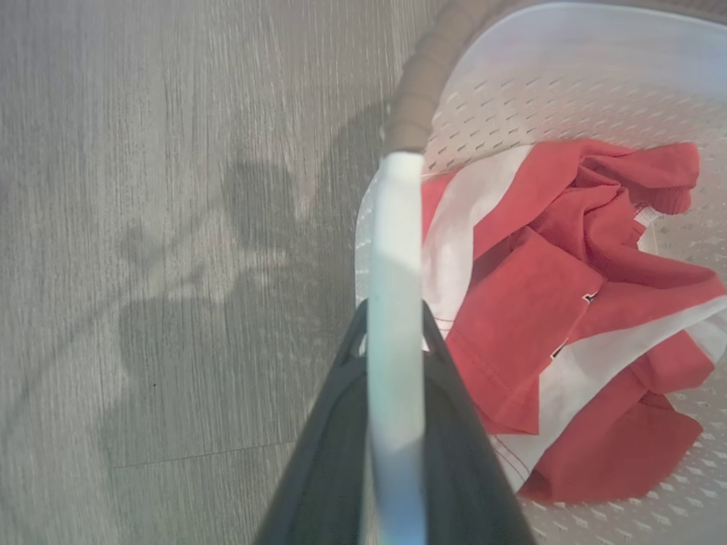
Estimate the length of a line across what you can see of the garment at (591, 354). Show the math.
Physical size: about 19.8 cm
Edges: (541, 143), (625, 495)
Apparent size = sqrt((625 - 541)^2 + (495 - 143)^2) = 362 px
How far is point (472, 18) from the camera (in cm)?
9.5
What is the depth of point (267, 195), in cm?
22.5
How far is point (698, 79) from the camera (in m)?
0.17
